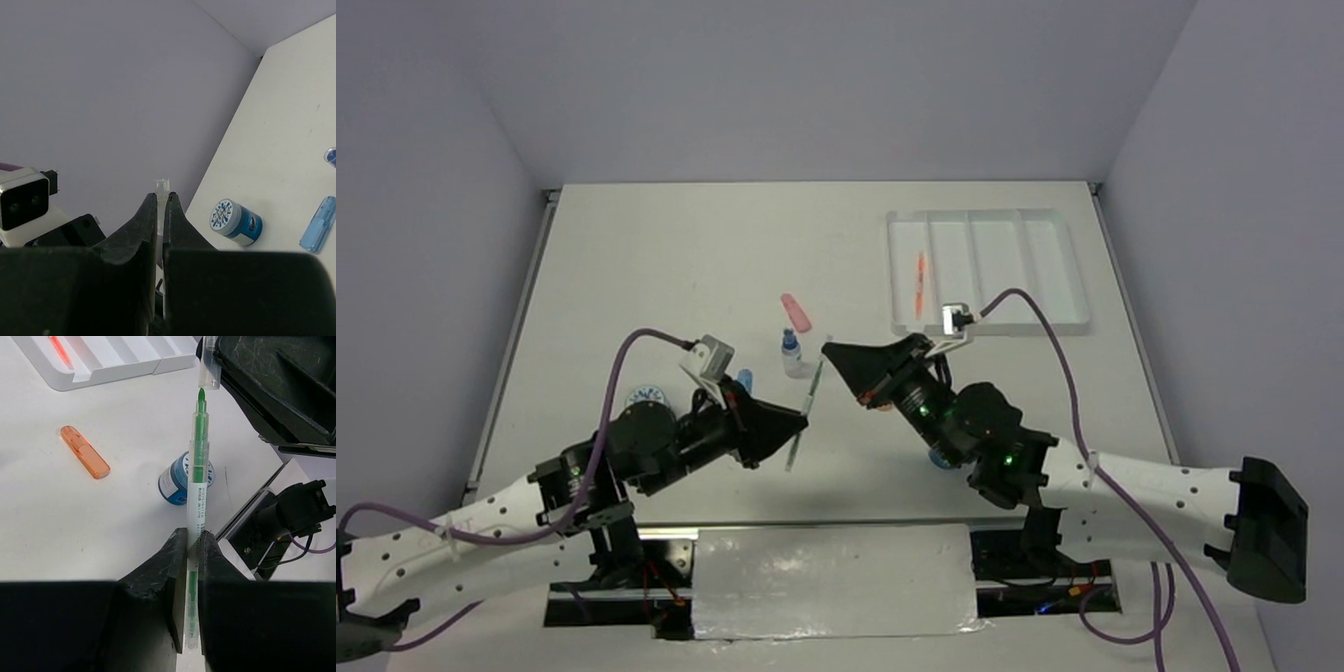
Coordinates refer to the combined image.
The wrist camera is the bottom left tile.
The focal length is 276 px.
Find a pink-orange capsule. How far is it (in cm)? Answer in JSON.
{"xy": [84, 452], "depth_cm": 37.5}
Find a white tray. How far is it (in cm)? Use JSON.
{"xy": [131, 362], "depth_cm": 49.4}
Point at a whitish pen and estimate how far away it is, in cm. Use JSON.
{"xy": [199, 486], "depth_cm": 13.2}
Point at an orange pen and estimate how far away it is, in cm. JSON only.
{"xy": [58, 348], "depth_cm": 42.2}
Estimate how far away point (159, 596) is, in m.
0.061
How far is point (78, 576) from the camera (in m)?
0.320
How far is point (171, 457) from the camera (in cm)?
48.5
